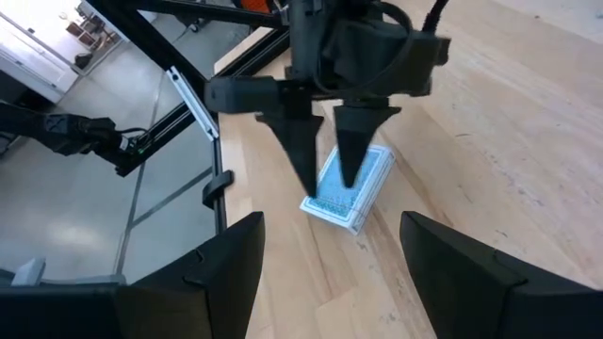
What depth would a depth sensor at the camera report for the spot at (282, 180) in mm?
387
Estimate depth: the spot at (197, 273). I need it in mm.
62
Looking at this photo, what's the depth of the spot at (323, 80) in mm?
205
Identify the one closer to the camera: the spot at (19, 232) or the spot at (64, 251).
spot at (64, 251)
